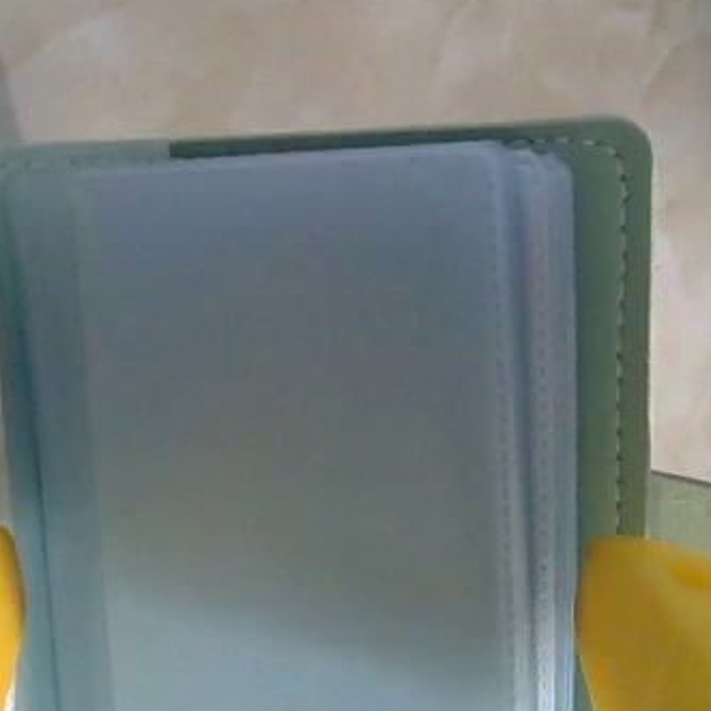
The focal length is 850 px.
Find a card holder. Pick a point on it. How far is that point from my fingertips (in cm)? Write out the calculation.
Where the fingertips would meet: at (300, 575), depth ≈ 9.4 cm
Card holder: at (299, 361), depth ≈ 10.1 cm
Forward = object depth − fingertip depth = 10.1 − 9.4 = 0.7 cm
Right of the fingertips ≈ 0.0 cm
Down from the fingertips ≈ -2.3 cm
Straight-line distance = √(forward² + right² + down²) = √(0.7² + 0.0² + (-2.3)²) = 2.4 cm
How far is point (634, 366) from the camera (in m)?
0.09
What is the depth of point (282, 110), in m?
0.13
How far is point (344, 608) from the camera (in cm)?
10.3
